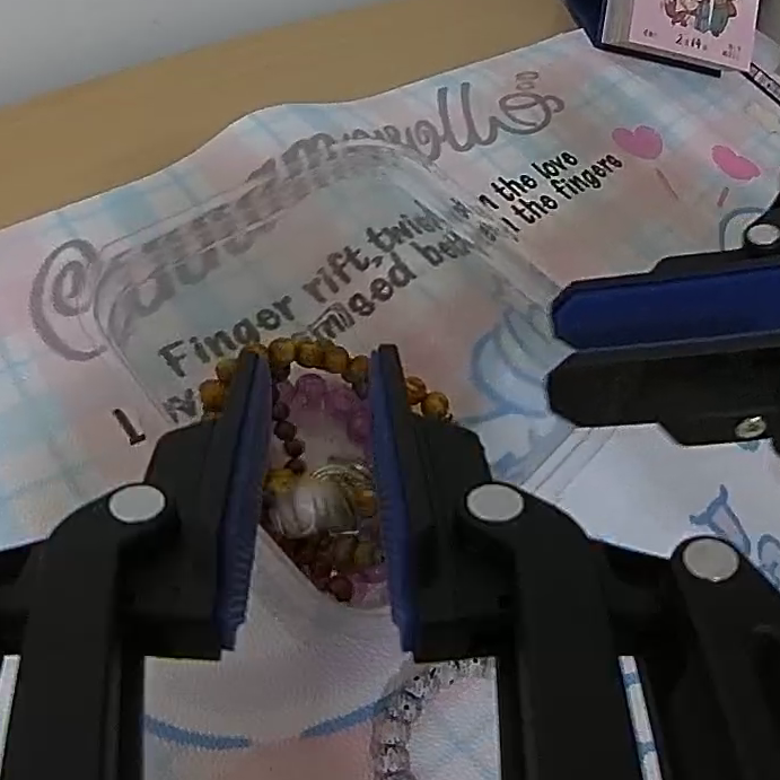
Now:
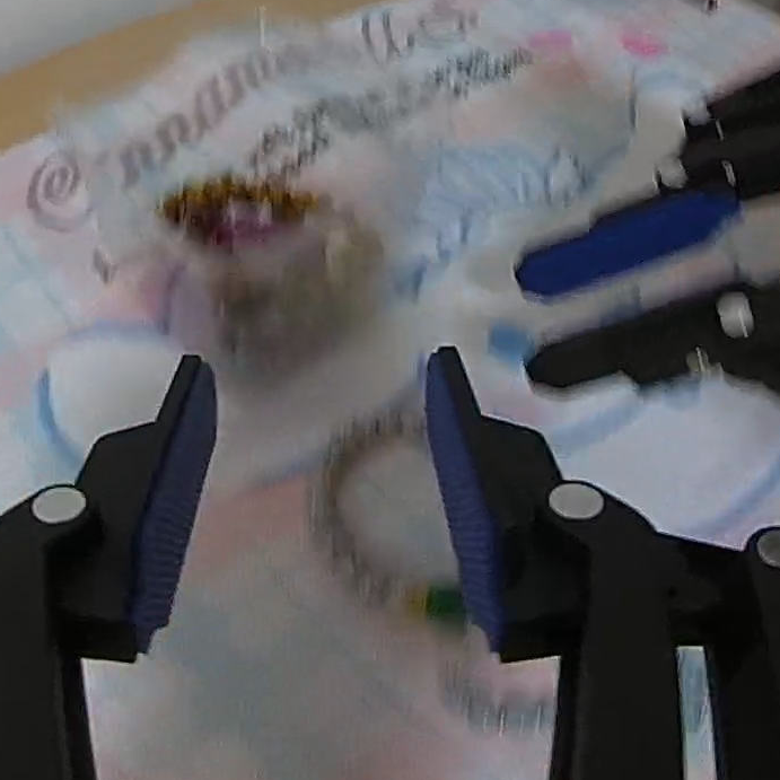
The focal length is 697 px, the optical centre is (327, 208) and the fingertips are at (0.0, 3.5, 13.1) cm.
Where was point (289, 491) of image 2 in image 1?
[351, 745]
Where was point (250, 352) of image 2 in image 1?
[291, 554]
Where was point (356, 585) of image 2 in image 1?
out of view
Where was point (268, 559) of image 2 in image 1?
out of view
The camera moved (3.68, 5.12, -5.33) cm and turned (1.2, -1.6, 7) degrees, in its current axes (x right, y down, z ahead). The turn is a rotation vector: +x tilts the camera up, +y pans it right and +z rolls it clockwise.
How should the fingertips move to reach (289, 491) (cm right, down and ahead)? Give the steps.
Match in image 1: (351, 745)
Lens distortion: too large to triangulate
Estimated depth ~ 18.1 cm
Right of the camera ~ -1.0 cm
Down from the camera ~ 7.8 cm
Offset = (right, down, depth) - fingertips = (-1.0, 7.8, 18.1) - (0.0, 3.5, 13.1) = (-1.0, 4.3, 5.0) cm
Would the fingertips close on that exact spot? no
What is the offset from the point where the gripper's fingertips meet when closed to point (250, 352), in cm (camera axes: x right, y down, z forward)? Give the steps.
Match in image 1: (291, 554)
Lens distortion: too large to triangulate
Estimated depth ~ 21.5 cm
Right of the camera = (x - centre x) * depth / focal length = (250 - 327) * 21.5 / 697 = -2.4 cm
Down from the camera = (y - centre y) * depth / focal length = (352 - 208) * 21.5 / 697 = 4.4 cm
Offset = (right, down, depth) - fingertips = (-2.4, 4.4, 21.5) - (0.0, 3.5, 13.1) = (-2.4, 0.9, 8.4) cm
Would the fingertips close on that exact spot? no
